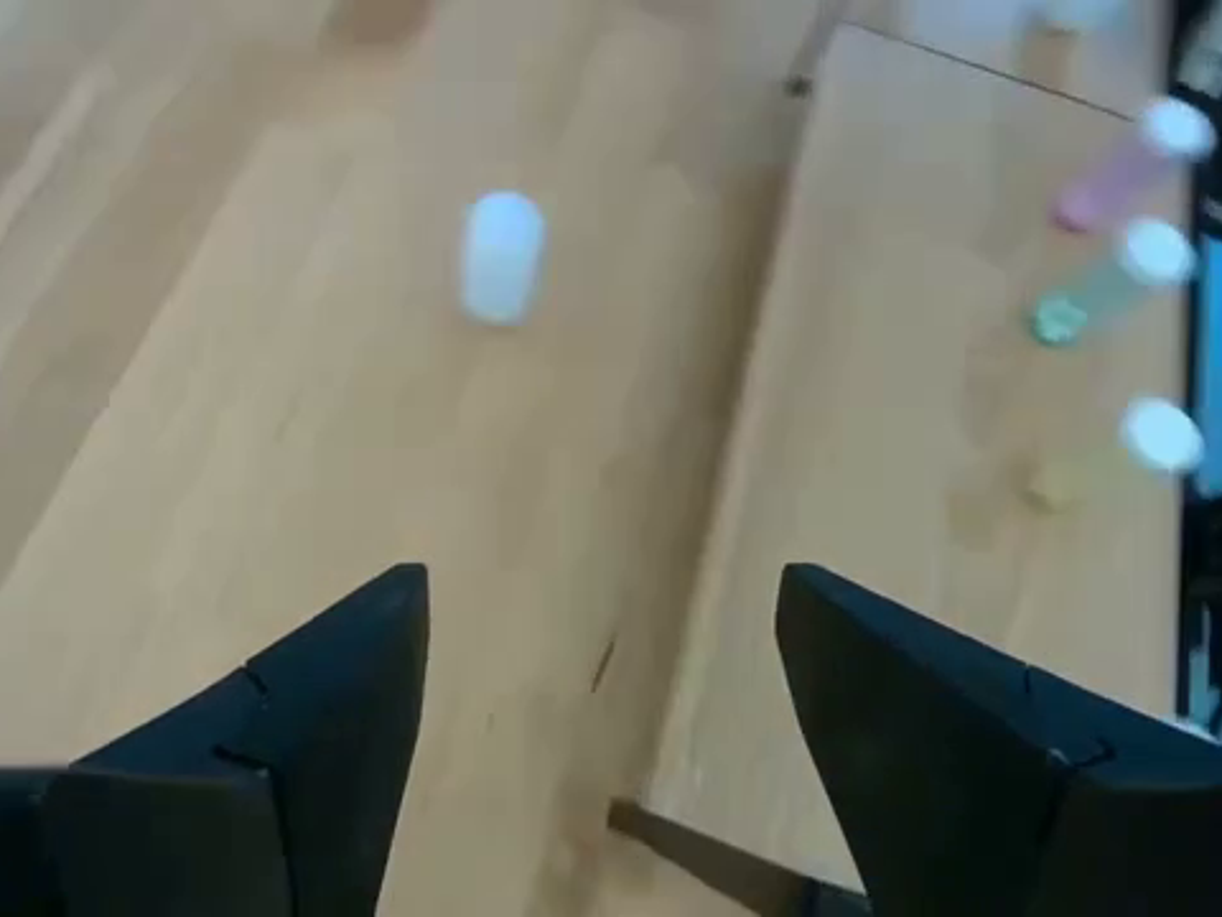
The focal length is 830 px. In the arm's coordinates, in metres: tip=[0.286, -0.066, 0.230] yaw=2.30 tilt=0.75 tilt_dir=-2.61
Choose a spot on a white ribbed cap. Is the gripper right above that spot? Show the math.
White ribbed cap: pixel (1174, 128)
Where the gripper would land: (446, 737)
Offset right in the image ≈ 0.284 m
Offset up in the image ≈ 0.234 m
Image right, in the arm's axes = (cos(yaw), sin(yaw)) = (cos(2.30), sin(2.30)) = (-0.666, 0.746)
Image up, in the arm's axes = (-sin(yaw), cos(yaw)) = (-0.746, -0.666)
Move = offset right · image right + offset up · image up = 0.284 · (-0.666, 0.746) + 0.234 · (-0.746, -0.666) = (-0.364, 0.056) m
New position = tip + move = (0.286, -0.066) + (-0.364, 0.056) = (-0.078, -0.010) m
Distance to move = √((-0.364)² + 0.056²) = 0.368 m
Lined up (within 0.02 m)? 0.368 ≥ 0.02, so no
